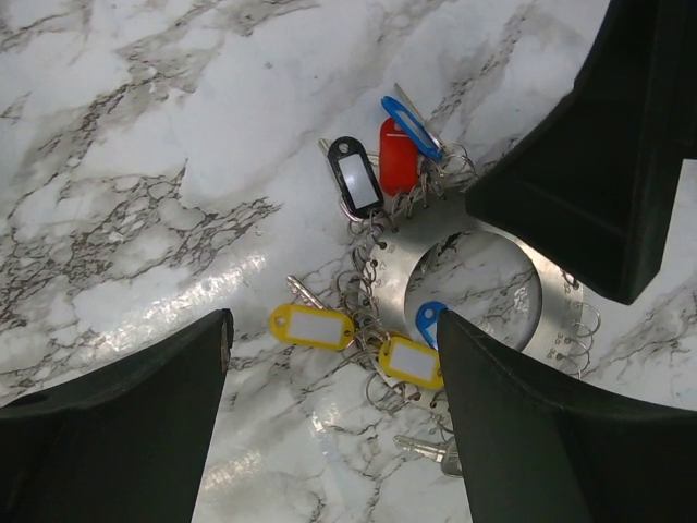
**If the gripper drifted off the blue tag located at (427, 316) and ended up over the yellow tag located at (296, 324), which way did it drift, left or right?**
left

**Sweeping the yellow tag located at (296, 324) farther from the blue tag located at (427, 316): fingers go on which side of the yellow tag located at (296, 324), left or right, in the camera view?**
right

